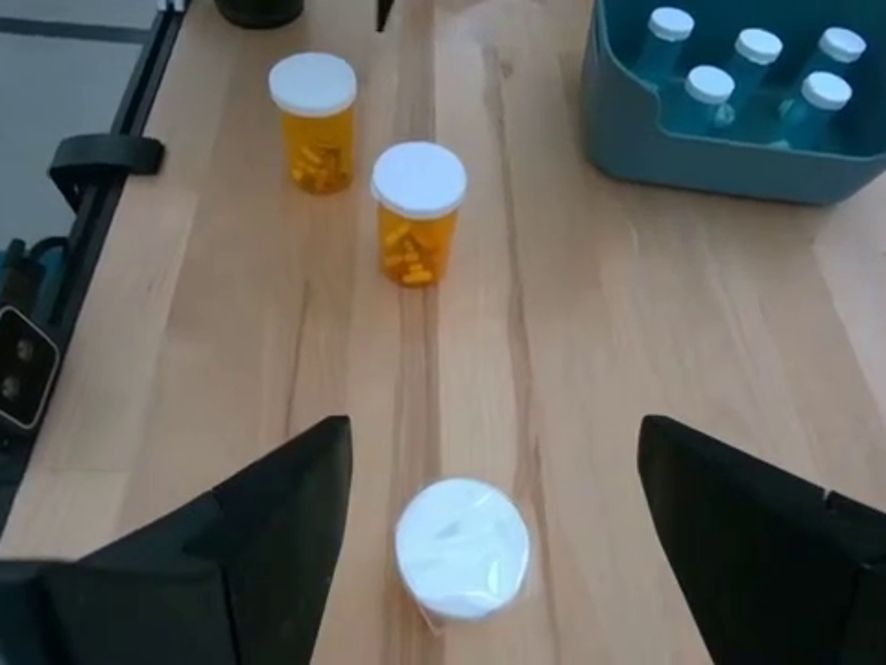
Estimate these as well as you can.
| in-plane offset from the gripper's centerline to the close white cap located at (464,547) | 0 inches to the left and 3 inches down |
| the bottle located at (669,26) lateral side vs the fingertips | right |
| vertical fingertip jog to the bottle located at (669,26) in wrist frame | 4 inches up |
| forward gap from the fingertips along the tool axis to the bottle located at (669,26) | 13 inches |
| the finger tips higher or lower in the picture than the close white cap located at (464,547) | higher |
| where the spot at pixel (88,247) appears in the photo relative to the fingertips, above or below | above |
